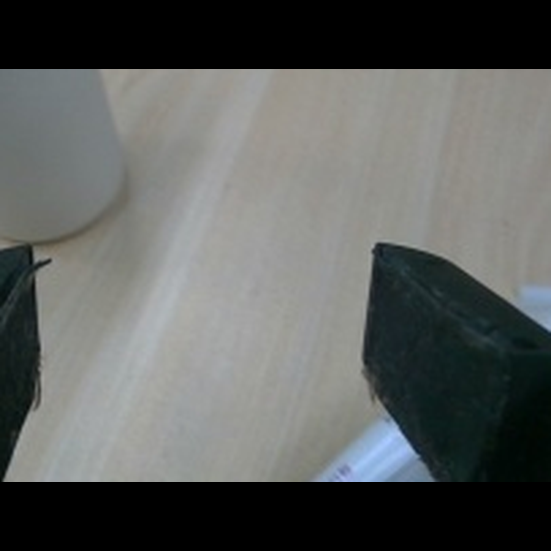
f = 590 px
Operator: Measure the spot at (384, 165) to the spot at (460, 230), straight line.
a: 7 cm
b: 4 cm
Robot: b
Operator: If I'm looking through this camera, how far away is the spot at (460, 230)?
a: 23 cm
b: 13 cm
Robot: a
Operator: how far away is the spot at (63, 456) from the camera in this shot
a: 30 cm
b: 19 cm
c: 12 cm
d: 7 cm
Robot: b
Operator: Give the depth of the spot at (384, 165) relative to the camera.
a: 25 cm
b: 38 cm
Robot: a
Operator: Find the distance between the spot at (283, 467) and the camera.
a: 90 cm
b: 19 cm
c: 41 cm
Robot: b
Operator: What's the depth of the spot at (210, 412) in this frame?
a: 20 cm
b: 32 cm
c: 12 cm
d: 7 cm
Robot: a
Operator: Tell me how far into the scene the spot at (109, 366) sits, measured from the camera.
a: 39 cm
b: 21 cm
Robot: b
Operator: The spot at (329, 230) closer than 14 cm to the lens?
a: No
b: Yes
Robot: a
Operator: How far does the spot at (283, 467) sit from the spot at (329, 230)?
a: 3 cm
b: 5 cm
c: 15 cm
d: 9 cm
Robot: d
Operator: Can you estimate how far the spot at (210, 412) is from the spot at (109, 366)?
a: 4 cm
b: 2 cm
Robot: a
